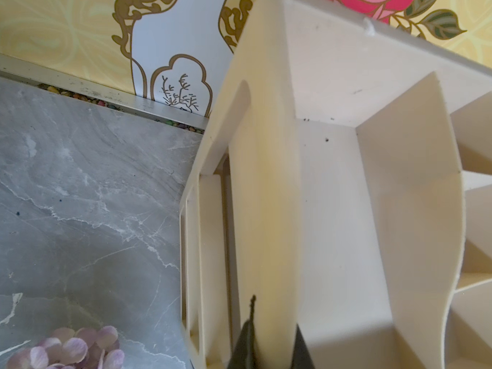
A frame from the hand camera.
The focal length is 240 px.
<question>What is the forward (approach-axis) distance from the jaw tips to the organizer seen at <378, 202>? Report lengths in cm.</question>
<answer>10.8 centimeters</answer>
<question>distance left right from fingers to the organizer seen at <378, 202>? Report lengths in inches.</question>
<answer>Right by 3.5 inches</answer>
